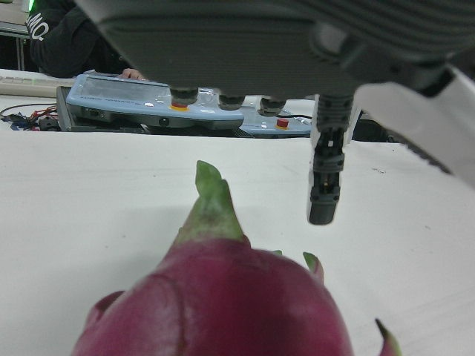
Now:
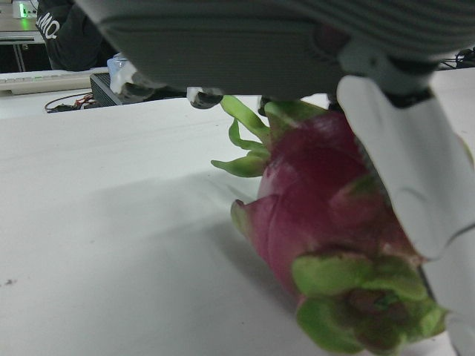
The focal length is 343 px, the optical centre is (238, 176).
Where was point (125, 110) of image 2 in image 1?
[59, 139]
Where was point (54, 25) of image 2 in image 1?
[43, 27]
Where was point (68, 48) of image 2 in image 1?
[52, 53]
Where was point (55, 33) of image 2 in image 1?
[42, 35]
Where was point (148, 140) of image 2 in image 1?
[62, 184]
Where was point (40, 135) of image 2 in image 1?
out of view
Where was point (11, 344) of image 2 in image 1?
out of view
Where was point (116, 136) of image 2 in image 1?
[28, 173]
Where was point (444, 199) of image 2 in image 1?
out of view
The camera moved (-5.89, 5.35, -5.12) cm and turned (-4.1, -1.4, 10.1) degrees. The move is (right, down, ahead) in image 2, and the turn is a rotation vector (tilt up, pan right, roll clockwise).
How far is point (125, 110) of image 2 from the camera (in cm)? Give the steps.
Same point in image 1: (59, 139)
Lens distortion: small
With the camera's turn undone = (59, 139) rotated by (4.1, 1.4, -10.1) degrees = (62, 146)
Shift in x = 62 - 125 = -63 px
Pixels from centre = 62 - 238 = -176 px
Depth = (focal length * move right - pixels from centre * move ahead) / shift = (343 * (-5.89) - (-176) * (-5.12)) / (-63) = (-2020.27 - 901.12) / (-63) = -2921.39 / (-63) = 46.4 cm
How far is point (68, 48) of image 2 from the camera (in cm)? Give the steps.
Same point in image 1: (52, 53)
Lens distortion: small
With the camera's turn undone = (52, 53) rotated by (4.1, 1.4, -10.1) degrees = (37, 61)
Shift in x = 37 - 68 = -31 px
Pixels from centre = 37 - 238 = -201 px
Depth = (focal length * move right - pixels from centre * move ahead) / shift = (343 * (-5.89) - (-201) * (-5.12)) / (-31) = (-2020.27 - 1029.12) / (-31) = -3049.39 / (-31) = 98.4 cm
